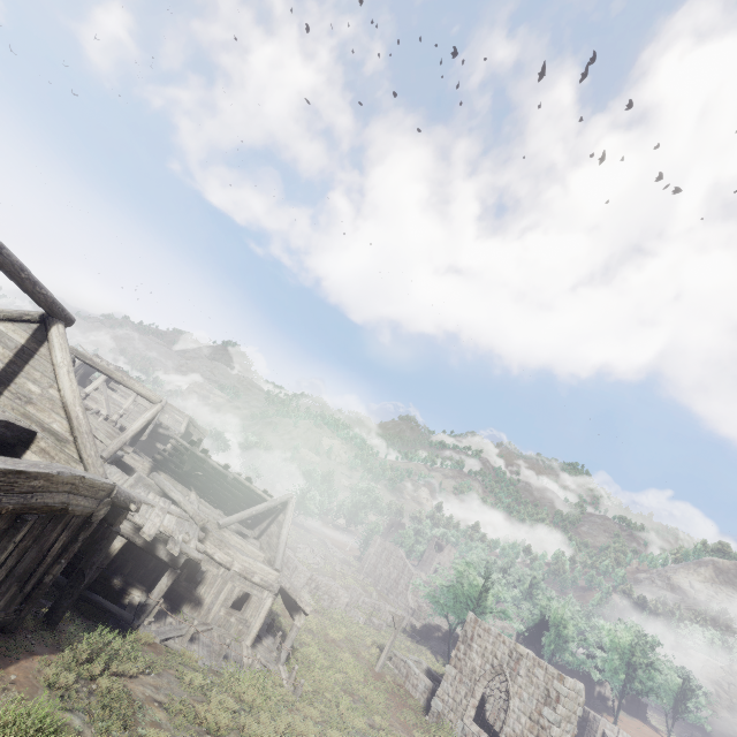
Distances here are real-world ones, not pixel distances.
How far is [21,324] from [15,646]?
7.79m

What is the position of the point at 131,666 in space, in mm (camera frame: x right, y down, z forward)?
(-6778, 8526, 10555)

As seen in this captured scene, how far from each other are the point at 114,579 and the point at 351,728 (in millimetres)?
11191

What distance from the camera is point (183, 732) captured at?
8.30m

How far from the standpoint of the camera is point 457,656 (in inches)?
833

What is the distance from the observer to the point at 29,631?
882 centimetres

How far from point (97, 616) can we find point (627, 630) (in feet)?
168

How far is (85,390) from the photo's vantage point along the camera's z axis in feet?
84.9

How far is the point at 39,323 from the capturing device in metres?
10.3

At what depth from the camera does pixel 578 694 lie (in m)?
17.9

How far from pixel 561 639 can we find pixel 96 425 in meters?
49.9

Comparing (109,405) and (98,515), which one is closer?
(98,515)

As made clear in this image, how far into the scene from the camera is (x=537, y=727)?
1706cm

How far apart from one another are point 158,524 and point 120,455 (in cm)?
661

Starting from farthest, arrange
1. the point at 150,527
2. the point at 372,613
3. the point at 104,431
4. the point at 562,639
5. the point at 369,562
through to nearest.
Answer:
1. the point at 369,562
2. the point at 562,639
3. the point at 372,613
4. the point at 104,431
5. the point at 150,527

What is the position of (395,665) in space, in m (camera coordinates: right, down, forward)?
(1.80, 19.71, 24.50)

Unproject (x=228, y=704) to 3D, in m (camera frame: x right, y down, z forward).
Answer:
(-4.03, 9.66, 10.61)

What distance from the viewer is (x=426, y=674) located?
25.7 meters

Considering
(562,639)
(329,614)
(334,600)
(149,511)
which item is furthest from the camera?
(562,639)

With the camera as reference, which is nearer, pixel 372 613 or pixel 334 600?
pixel 334 600

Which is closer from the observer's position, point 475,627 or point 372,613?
point 475,627

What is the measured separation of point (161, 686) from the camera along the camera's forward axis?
1005 cm

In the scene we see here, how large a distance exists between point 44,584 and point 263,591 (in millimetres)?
10525
